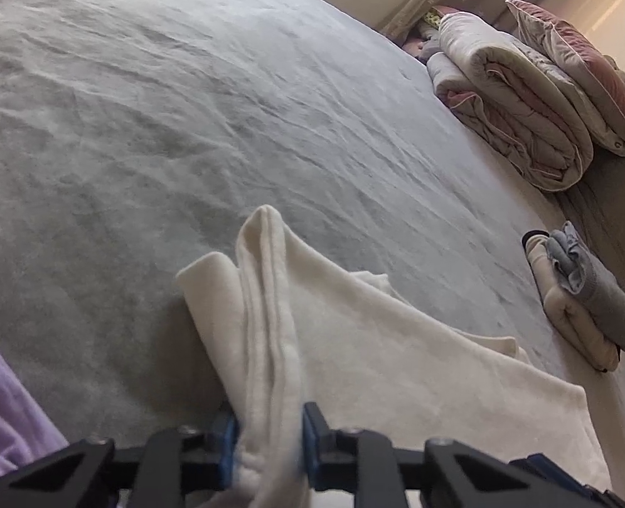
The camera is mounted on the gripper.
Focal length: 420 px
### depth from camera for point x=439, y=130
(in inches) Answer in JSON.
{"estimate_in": 29.3}

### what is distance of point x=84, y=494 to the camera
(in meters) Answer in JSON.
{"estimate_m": 0.060}

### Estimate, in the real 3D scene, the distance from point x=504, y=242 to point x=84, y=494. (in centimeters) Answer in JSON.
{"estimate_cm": 58.4}

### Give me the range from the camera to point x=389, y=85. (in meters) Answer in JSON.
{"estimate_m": 0.769}

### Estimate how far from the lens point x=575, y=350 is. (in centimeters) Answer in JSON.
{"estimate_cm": 49.6}

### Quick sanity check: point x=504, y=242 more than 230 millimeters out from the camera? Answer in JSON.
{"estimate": true}

